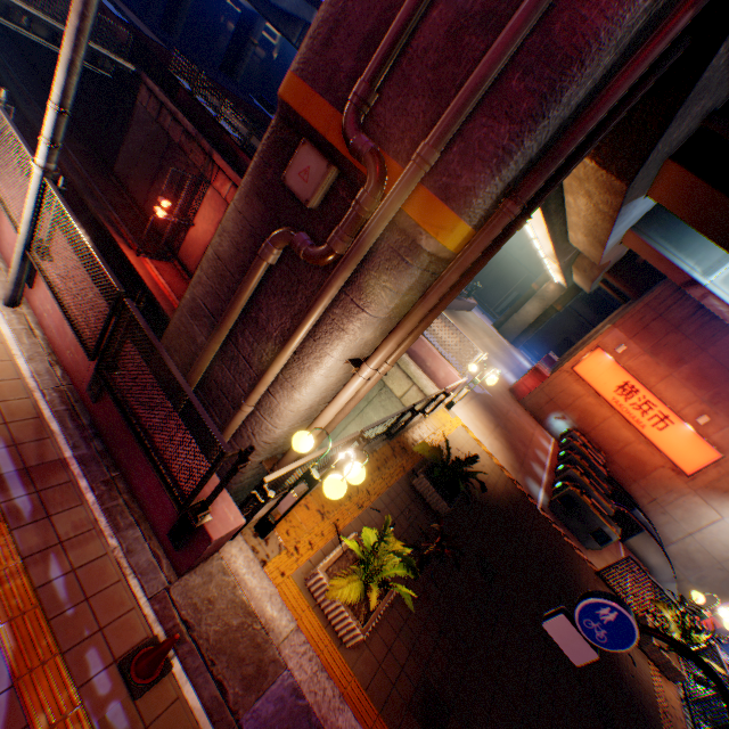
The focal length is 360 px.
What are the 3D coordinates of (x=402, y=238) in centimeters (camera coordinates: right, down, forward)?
(44, -145, 420)

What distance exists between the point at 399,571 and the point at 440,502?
10.3ft

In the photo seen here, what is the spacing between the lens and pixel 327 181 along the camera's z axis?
4.47 meters

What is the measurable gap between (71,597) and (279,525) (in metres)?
2.55

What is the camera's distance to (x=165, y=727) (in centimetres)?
356

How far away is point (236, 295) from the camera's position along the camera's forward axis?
5145mm

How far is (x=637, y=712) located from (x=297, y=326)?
10.8 metres

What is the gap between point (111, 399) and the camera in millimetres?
4871

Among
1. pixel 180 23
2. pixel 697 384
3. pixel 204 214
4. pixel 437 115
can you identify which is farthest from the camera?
pixel 180 23

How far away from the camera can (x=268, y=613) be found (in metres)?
4.62

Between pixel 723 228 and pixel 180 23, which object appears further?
pixel 180 23

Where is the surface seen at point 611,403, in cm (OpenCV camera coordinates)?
(1196, 191, 1767)

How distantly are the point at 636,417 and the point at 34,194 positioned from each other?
71.2 feet

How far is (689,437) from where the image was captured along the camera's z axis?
53.5ft

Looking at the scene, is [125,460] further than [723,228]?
No

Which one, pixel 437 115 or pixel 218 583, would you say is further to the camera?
pixel 218 583

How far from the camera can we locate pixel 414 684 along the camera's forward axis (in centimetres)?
521

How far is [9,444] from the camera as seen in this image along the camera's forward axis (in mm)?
4402

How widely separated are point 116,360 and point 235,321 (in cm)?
159

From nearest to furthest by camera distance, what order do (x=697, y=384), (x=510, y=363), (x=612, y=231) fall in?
(x=612, y=231), (x=697, y=384), (x=510, y=363)

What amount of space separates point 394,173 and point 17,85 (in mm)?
34023

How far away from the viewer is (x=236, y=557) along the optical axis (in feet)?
16.0

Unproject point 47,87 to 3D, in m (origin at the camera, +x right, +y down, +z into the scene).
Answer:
(-22.48, -19.65, 25.83)
